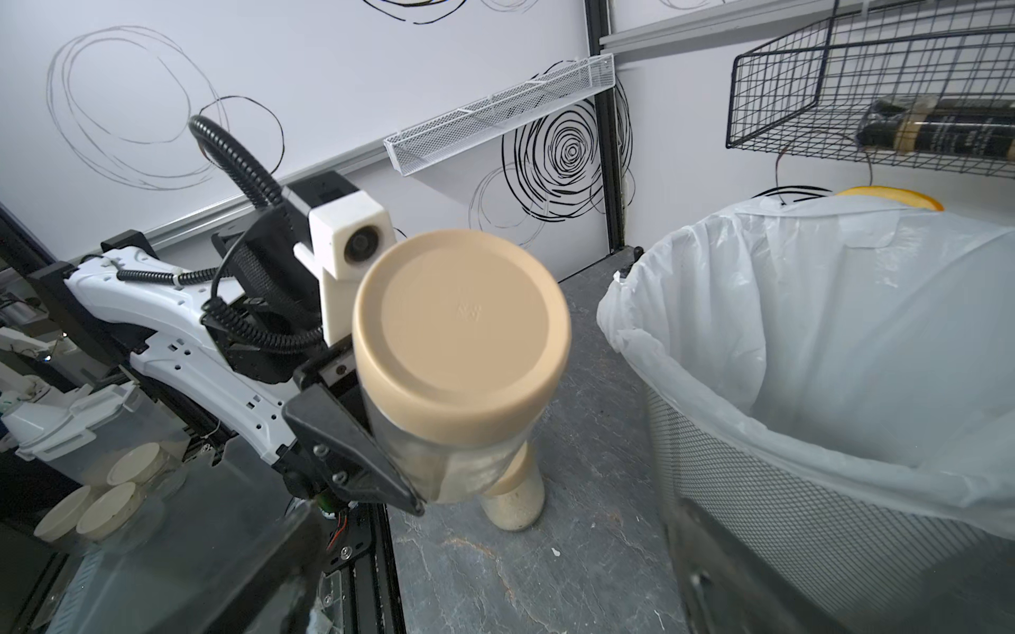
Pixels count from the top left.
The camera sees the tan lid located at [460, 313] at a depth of 12.6 centimetres.
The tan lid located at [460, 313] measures 7.4 centimetres across.
